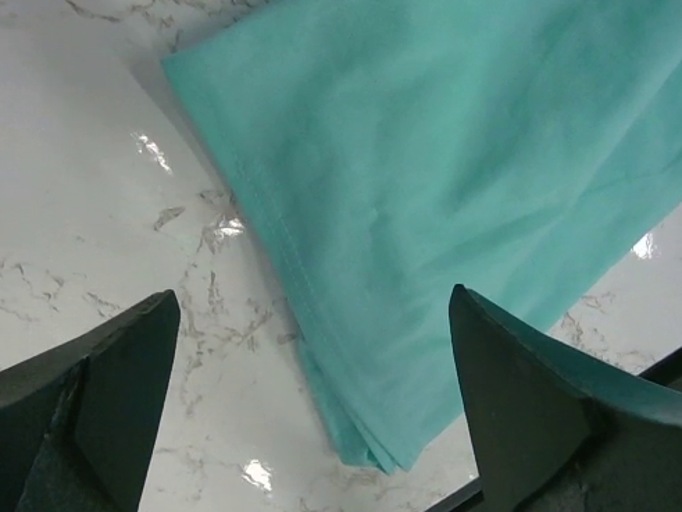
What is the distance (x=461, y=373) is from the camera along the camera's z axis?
139 mm

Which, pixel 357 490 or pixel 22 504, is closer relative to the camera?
pixel 22 504

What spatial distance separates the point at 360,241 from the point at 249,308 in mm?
68

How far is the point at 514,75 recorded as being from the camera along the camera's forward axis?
216 mm

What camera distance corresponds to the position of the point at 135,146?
8.00 inches

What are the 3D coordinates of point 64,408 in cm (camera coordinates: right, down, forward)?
(-4.2, 2.3, 8.2)

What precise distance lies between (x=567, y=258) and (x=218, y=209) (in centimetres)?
18.8

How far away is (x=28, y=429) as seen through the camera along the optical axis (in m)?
0.072

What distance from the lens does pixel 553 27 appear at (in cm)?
20.8

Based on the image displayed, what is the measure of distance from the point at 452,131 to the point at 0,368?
220 mm

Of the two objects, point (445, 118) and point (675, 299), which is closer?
point (445, 118)

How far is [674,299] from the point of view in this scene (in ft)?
1.216

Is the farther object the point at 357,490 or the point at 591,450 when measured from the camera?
the point at 357,490

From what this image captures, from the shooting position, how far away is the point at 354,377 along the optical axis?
0.900 ft

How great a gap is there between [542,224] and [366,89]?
10.5cm

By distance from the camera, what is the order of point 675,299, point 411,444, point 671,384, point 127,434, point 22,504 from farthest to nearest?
point 671,384, point 675,299, point 411,444, point 127,434, point 22,504

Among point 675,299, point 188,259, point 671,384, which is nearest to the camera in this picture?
point 188,259

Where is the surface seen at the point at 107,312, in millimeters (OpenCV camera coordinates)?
(-103, 25, 238)

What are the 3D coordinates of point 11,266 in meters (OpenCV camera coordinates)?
(-0.133, 0.004, 0.213)

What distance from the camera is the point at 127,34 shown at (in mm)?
182

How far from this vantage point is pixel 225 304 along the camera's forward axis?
0.256 m

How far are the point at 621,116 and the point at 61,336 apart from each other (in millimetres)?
253

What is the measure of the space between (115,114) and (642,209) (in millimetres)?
260
